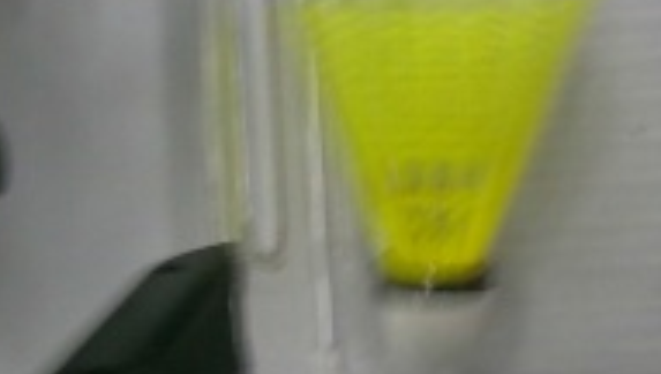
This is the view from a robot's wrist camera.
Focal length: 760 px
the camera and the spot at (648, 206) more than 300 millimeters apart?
no
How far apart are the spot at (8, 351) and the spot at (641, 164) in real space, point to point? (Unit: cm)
17 centimeters
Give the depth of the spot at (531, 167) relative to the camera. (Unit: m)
0.19 meters
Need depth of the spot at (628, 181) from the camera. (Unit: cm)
18 centimeters
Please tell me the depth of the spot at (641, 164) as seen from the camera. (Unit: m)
0.18 meters
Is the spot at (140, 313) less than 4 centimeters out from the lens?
no
